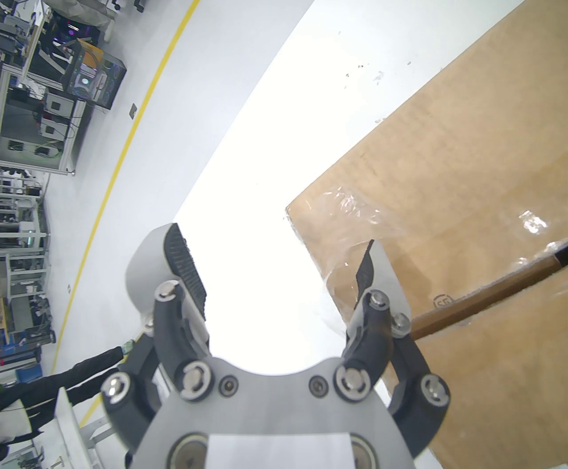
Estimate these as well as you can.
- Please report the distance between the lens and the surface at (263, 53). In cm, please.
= 114.0
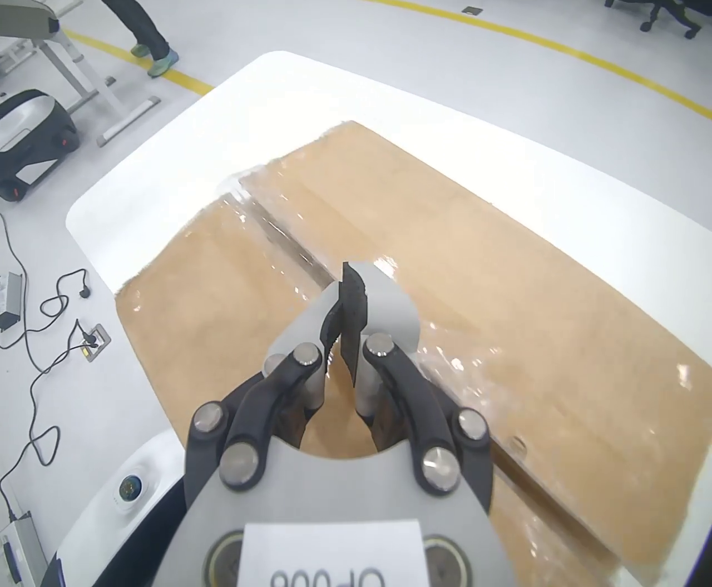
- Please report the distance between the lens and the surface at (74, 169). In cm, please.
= 146.8
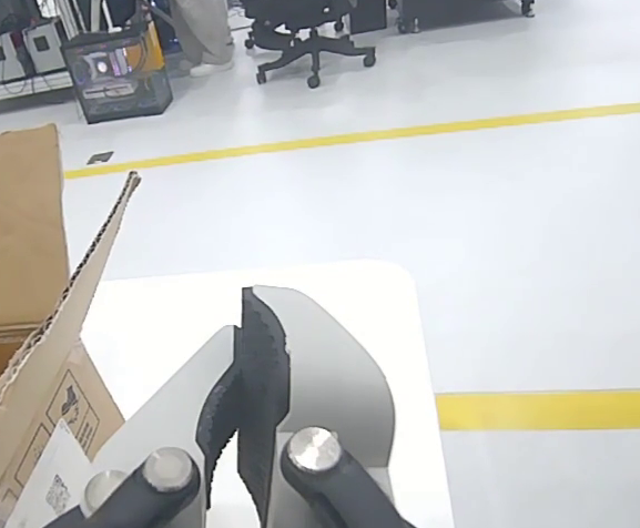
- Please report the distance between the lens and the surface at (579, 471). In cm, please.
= 100.2
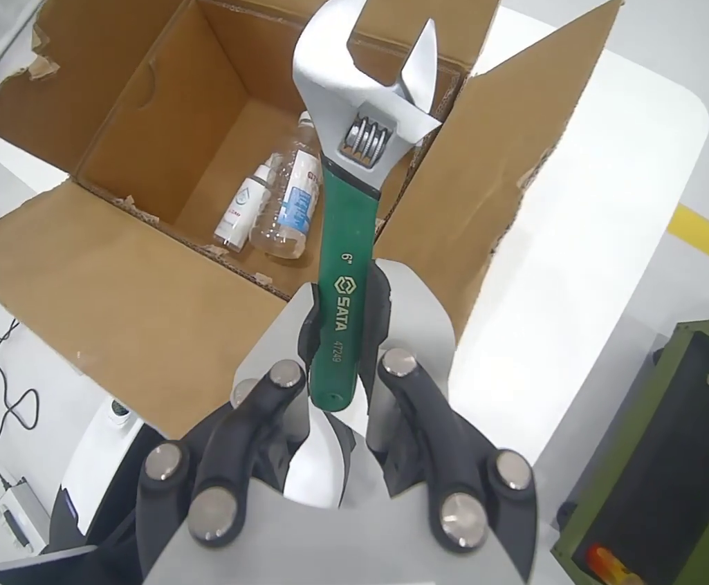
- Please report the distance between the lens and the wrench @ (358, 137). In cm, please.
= 9.8
